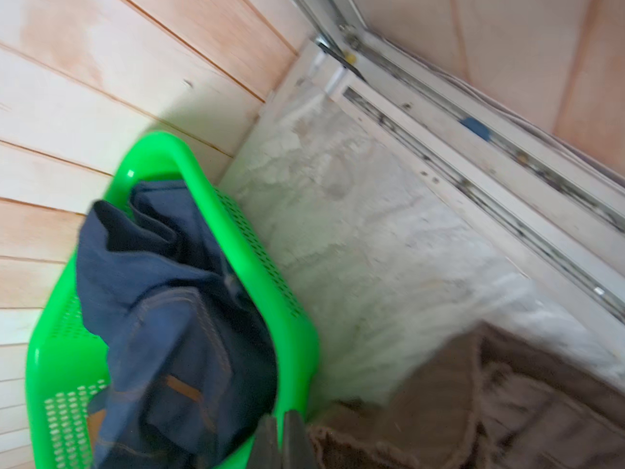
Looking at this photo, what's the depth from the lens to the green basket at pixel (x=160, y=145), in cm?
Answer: 25.4 cm
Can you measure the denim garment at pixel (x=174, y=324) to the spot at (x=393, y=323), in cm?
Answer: 17.2 cm
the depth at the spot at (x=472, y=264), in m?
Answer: 0.225 m
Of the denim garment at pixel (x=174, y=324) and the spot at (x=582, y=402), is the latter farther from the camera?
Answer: Nope
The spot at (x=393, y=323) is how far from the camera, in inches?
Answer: 9.6 in
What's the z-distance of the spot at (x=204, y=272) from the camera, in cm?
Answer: 26.3 cm
